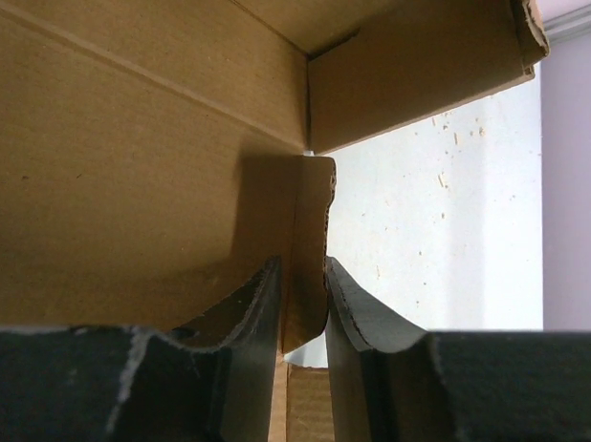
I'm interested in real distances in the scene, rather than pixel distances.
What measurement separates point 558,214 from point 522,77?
0.55 m

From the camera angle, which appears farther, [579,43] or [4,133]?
[579,43]

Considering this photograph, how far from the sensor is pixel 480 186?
1.140ft

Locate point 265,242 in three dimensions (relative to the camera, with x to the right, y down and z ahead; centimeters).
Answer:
(-1.2, 0.9, 15.1)

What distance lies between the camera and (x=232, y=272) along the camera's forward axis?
0.14m

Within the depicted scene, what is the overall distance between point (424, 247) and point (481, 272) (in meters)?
0.11

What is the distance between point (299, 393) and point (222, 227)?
0.245 feet

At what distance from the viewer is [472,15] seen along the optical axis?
0.377ft

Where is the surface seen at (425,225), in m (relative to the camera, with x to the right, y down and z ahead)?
(0.091, 0.003, 0.261)

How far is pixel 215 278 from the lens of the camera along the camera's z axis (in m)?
0.14

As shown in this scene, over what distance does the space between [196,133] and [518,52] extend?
0.346ft

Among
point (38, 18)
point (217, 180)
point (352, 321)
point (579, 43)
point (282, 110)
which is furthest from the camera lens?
point (579, 43)

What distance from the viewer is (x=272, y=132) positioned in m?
0.16

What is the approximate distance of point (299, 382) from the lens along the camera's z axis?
15.2cm

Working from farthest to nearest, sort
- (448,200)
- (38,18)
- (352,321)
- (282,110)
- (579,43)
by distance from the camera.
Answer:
(579,43) → (448,200) → (282,110) → (38,18) → (352,321)

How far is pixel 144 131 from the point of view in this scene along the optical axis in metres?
0.12

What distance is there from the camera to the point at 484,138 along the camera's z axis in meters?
0.37

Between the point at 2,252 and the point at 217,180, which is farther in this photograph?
the point at 217,180

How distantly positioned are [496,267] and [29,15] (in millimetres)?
388

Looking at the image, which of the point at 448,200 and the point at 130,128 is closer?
the point at 130,128

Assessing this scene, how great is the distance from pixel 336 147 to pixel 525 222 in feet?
1.30

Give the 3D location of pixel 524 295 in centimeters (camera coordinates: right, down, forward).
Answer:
(26.3, 8.6, 42.0)

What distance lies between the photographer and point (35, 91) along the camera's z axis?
0.10 meters
